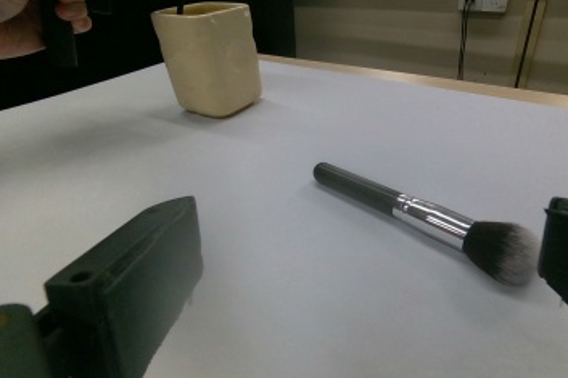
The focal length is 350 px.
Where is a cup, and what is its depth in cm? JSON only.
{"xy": [208, 50], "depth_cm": 34.9}
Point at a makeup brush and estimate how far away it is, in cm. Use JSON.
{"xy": [499, 245], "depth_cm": 18.4}
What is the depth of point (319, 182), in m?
0.274
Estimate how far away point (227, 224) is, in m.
0.245
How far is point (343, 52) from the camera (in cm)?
167.1
